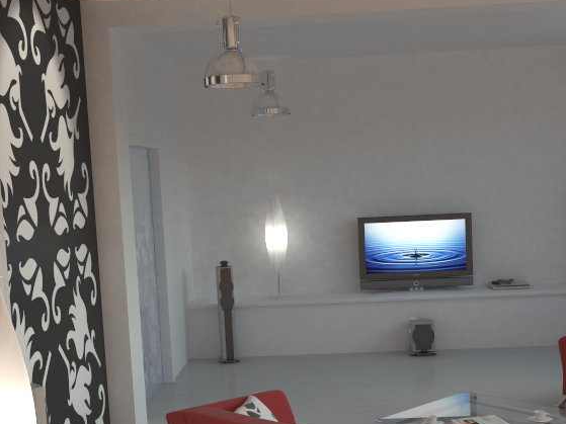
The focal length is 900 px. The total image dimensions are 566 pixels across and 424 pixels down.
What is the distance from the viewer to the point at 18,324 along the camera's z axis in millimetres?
5118

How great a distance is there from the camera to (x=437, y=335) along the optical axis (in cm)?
1044

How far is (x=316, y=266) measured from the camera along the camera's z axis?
1110cm

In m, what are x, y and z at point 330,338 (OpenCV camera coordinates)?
(0.56, 1.49, 10.52)

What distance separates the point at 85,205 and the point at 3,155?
159 centimetres

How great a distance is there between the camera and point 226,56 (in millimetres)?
5454

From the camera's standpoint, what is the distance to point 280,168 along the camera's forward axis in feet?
36.3

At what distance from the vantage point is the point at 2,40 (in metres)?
5.16

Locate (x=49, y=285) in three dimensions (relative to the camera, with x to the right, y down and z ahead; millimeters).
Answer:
(-1483, 470, 5689)

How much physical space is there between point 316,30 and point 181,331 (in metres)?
3.72

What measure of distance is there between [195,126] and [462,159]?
10.7ft

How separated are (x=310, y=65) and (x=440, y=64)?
1567 millimetres

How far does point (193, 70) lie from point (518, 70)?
154 inches

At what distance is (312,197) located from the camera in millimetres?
11055

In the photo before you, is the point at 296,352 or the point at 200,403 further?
the point at 296,352

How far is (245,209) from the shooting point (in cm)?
1112

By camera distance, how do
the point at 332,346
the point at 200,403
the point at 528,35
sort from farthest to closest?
1. the point at 332,346
2. the point at 528,35
3. the point at 200,403

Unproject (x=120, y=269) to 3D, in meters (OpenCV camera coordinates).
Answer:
(-1.24, 0.44, 6.87)

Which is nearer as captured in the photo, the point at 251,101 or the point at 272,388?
the point at 272,388

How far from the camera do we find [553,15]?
855 centimetres

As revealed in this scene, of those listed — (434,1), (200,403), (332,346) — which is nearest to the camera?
(434,1)

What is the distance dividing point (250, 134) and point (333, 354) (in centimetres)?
287

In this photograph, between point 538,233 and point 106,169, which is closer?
point 106,169
